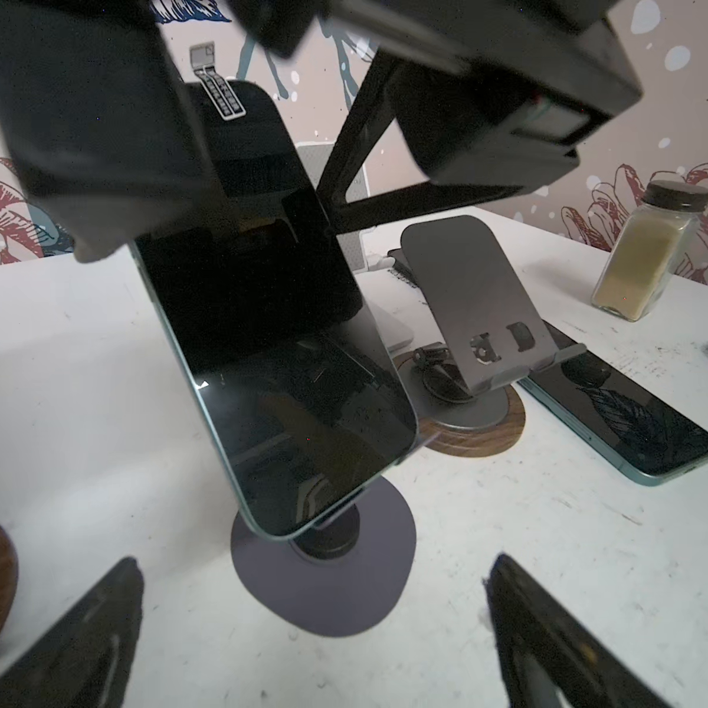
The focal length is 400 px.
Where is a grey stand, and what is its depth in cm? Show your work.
Position in the image: (332, 588)
Edges: (246, 587), (415, 543)
Apparent size = sqrt((415 - 246)**2 + (587 - 543)**2) = 175 px
True size ~ 7.8 cm
Depth = focal length * true size / apparent size = 400 * 7.8 / 175 = 17.8 cm
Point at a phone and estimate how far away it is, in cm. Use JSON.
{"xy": [631, 426], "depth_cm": 24.4}
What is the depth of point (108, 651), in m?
0.081
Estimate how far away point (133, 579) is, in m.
0.090
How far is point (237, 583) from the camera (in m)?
0.168
